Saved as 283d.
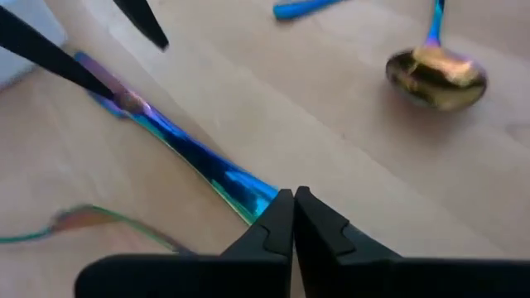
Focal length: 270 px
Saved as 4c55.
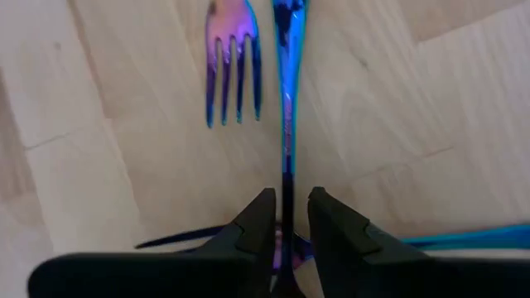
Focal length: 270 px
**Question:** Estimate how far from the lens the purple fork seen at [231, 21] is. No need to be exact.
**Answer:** approximately 12 centimetres

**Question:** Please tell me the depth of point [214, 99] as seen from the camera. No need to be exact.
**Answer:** approximately 12 centimetres

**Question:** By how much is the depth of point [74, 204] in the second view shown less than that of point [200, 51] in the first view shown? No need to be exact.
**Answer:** 7 centimetres

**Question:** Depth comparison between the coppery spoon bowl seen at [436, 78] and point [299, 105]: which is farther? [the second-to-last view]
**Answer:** point [299, 105]

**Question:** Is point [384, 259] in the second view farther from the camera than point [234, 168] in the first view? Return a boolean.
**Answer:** false

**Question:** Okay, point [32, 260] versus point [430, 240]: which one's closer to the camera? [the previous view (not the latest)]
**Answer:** point [430, 240]

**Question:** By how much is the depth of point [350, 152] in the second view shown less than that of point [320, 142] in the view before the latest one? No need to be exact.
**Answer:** 2 centimetres

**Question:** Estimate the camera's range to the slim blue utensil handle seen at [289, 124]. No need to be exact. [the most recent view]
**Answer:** approximately 12 centimetres

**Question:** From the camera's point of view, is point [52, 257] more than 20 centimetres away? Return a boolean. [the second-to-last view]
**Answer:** false

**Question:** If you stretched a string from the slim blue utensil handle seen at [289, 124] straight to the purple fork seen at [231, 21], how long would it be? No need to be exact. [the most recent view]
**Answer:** approximately 5 centimetres

